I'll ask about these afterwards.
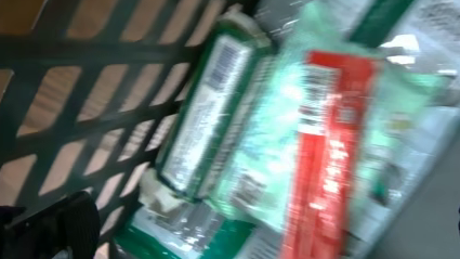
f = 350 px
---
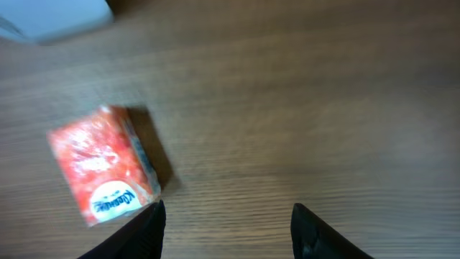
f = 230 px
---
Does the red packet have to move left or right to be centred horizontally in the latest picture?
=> Right.
